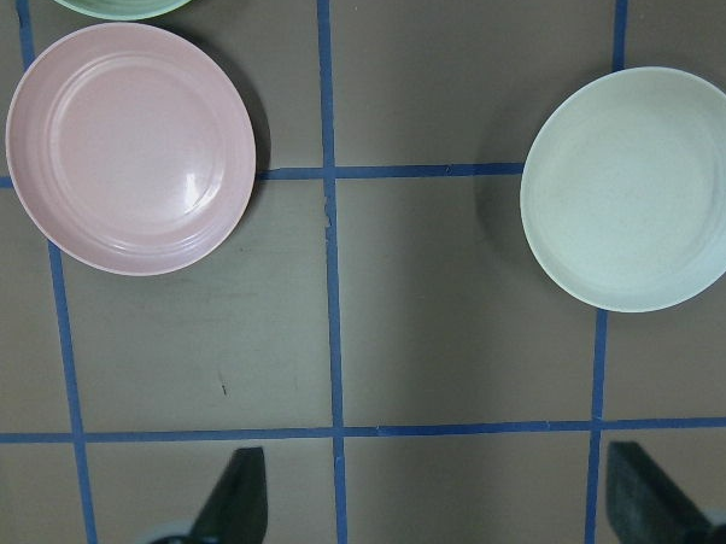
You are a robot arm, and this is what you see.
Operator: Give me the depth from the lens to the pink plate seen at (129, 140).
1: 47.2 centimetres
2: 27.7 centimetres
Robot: 1
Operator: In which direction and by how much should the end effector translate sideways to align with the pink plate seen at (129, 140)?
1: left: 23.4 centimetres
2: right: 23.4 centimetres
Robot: 1
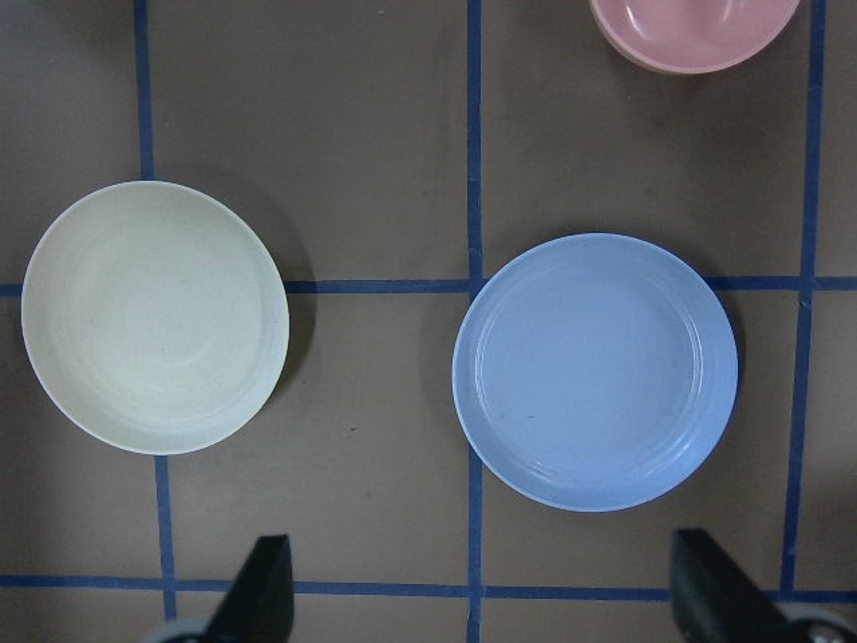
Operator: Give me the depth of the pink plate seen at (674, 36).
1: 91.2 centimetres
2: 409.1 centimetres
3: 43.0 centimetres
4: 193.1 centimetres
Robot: 3
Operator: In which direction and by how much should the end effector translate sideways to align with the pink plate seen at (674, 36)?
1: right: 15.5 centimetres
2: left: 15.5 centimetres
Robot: 1
